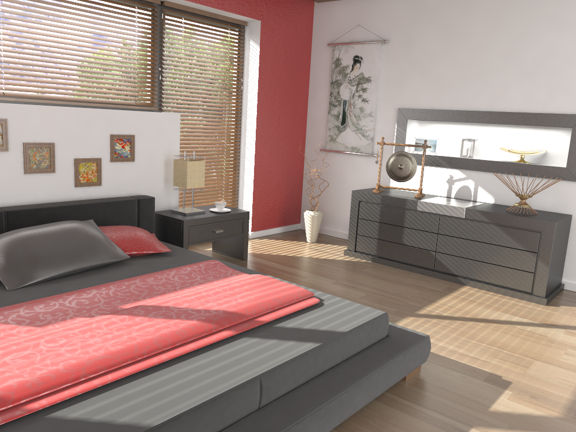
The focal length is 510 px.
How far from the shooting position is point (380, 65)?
4.96 metres

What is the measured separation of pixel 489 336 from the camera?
3072mm

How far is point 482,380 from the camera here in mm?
2530

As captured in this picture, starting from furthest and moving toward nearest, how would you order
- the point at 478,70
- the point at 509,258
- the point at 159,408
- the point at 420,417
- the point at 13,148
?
the point at 478,70
the point at 509,258
the point at 13,148
the point at 420,417
the point at 159,408

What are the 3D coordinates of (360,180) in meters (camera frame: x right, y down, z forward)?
(0.74, -0.37, 5.24)

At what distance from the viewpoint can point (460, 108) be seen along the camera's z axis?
14.8ft

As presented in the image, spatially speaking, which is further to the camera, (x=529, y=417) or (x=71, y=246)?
(x=71, y=246)

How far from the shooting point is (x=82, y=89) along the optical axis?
3803mm

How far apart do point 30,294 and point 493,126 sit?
12.9 ft

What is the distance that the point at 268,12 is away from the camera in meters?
4.89

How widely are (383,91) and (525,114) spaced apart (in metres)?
1.34

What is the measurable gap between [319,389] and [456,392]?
794mm

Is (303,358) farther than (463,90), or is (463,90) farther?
(463,90)

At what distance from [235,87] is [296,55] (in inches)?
31.0

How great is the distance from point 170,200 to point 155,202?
154mm

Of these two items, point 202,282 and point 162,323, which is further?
point 202,282

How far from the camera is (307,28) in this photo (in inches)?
211

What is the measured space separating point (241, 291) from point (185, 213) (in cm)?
164

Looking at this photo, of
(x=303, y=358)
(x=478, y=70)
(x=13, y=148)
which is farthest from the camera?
(x=478, y=70)

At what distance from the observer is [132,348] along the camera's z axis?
1.86m

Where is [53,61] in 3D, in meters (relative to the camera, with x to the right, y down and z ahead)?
(-1.65, -1.09, 3.62)

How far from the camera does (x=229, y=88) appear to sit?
4899 mm

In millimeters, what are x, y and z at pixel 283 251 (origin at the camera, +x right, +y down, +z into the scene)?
(-43, 328, 4774)
